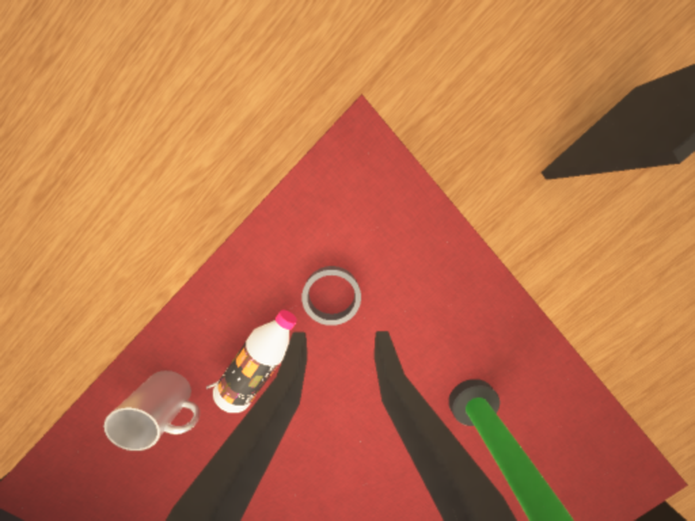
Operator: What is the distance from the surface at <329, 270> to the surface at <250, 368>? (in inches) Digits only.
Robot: 7
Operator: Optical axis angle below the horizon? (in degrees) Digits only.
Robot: 77
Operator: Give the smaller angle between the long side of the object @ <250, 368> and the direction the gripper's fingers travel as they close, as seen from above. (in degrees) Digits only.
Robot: 55
